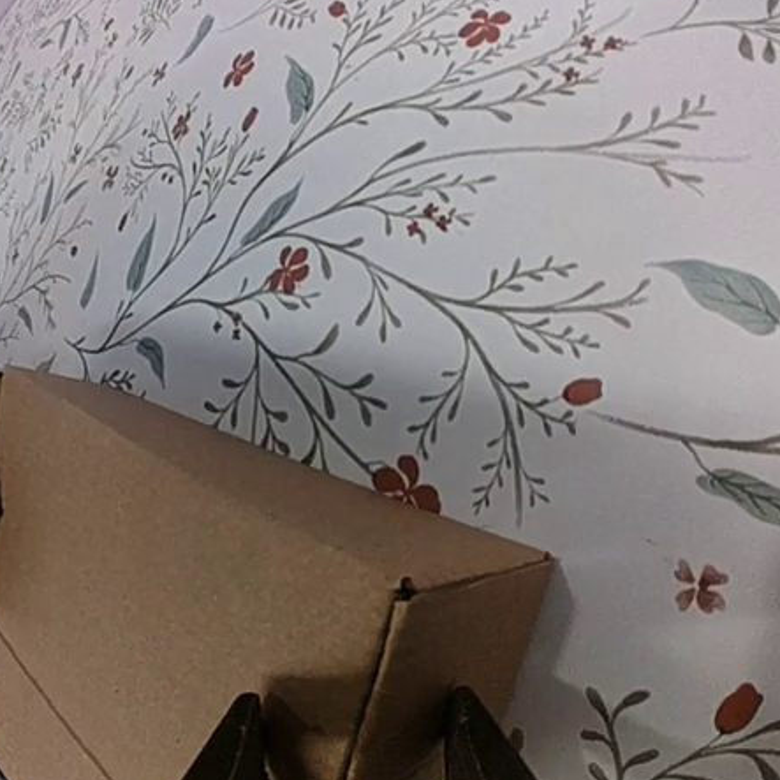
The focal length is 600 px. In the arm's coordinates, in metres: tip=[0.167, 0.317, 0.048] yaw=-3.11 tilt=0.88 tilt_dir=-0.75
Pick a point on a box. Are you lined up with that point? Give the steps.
Box: at (169, 569)
Where the gripper would land if lowered vertically: (352, 716)
Gap right in the image ≈ -0.039 m
Gap up in the image ≈ 0.024 m
Image right, in the arm's axes = (cos(yaw), sin(yaw)) = (cos(-3.11), sin(-3.11)) = (-1.000, -0.032)
Image up, in the arm's axes = (-sin(yaw), cos(yaw)) = (0.032, -1.000)
Move = gap right * image right + gap up * image up = -0.039 * (-1.000, -0.032) + 0.024 * (0.032, -1.000) = (0.040, -0.023) m
Target = tip + move = (0.167, 0.317) + (0.040, -0.023) = (0.207, 0.294) m
Distance to move = sqrt(0.040^2 + (-0.023)^2) = 0.046 m
Lined up (within 0.02 m)? 0.046 >= 0.02, so no
